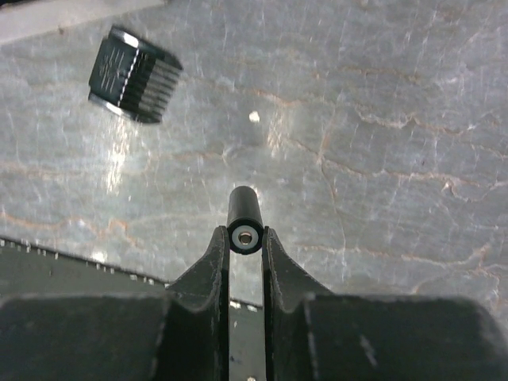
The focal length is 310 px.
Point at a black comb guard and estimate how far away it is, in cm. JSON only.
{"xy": [135, 75], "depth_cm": 19.3}
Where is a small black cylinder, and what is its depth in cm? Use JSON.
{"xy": [244, 213], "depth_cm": 14.3}
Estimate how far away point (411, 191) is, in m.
0.239
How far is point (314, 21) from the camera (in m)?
0.195
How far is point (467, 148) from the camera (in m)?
0.229
